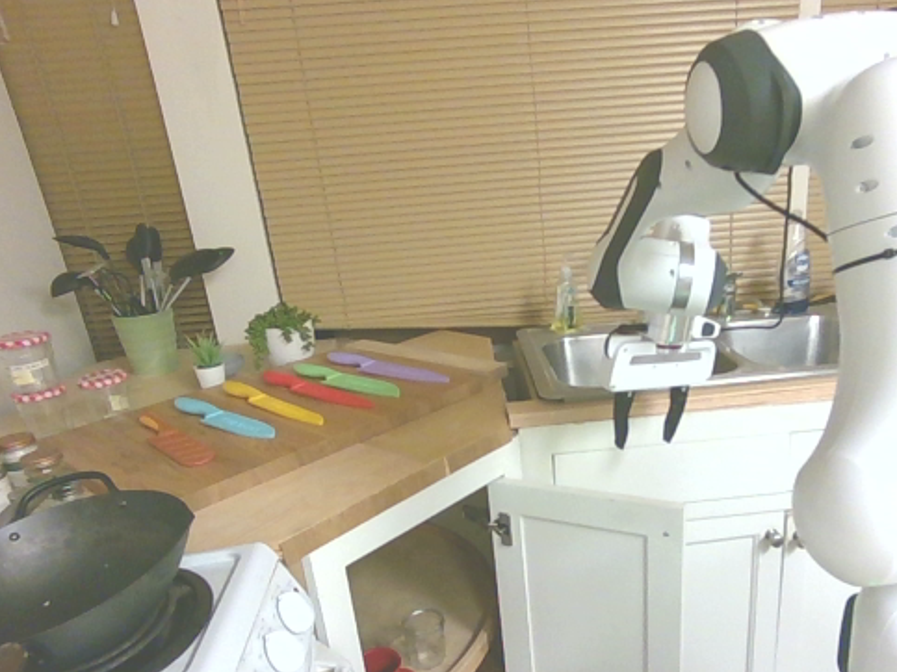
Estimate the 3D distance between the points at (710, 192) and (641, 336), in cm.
34.1
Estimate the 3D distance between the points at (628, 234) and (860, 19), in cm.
34.8
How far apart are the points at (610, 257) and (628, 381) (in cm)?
22.7
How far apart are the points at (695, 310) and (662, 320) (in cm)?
9.2
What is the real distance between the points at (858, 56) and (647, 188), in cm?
28.0
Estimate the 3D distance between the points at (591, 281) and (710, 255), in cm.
15.5
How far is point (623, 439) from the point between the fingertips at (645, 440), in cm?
5.1
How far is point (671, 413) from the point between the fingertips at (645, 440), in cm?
6.0
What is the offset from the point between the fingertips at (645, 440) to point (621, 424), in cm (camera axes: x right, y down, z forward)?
-4.3, -2.6, -3.9
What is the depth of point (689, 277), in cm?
93.3
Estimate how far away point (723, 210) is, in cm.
77.9
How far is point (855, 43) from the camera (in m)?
0.54
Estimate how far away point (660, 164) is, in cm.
78.5
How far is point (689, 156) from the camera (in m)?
0.74
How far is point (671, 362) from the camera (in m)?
1.10
